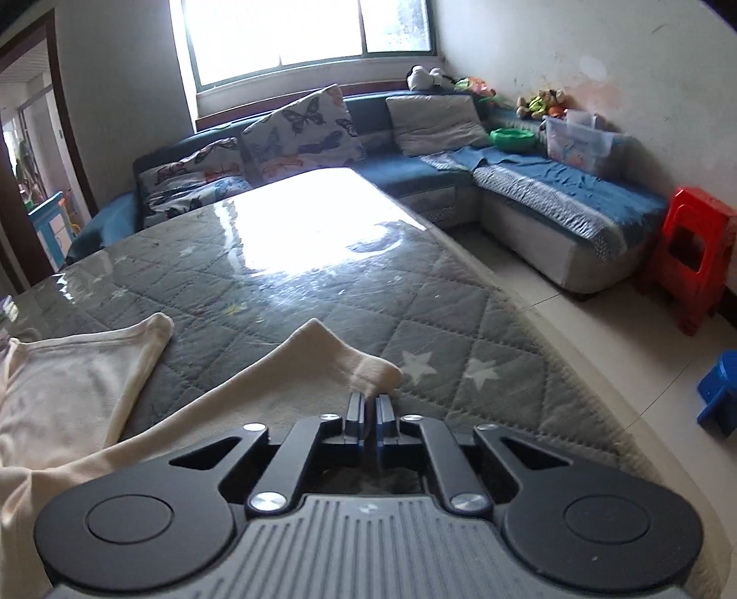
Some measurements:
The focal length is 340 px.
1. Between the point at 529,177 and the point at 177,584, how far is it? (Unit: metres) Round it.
1.62 metres.
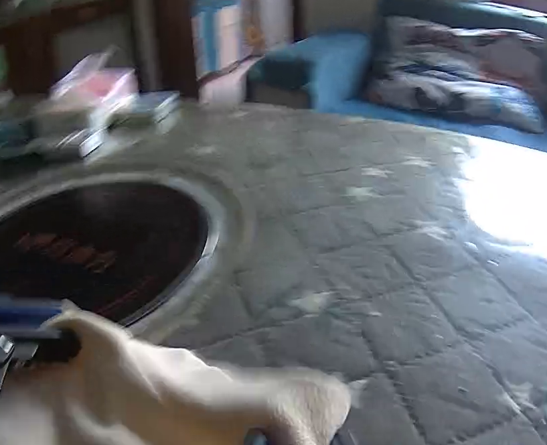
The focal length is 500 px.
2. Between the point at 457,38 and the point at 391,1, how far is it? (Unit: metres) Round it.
0.35 metres.
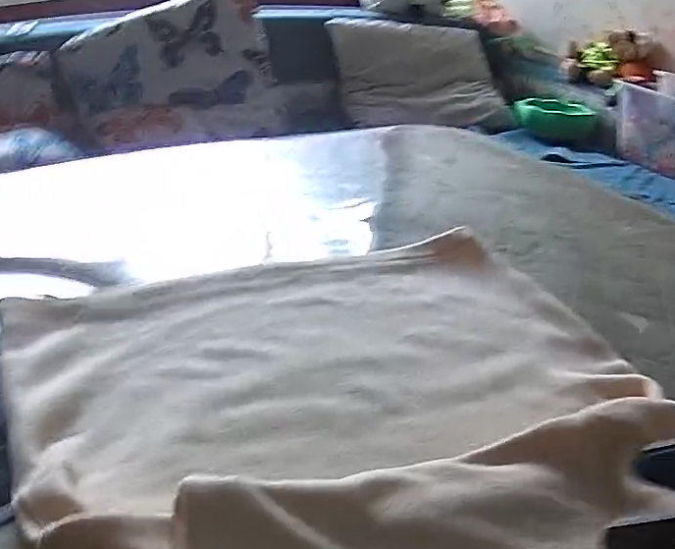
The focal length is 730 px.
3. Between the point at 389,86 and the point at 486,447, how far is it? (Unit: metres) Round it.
2.24 metres.
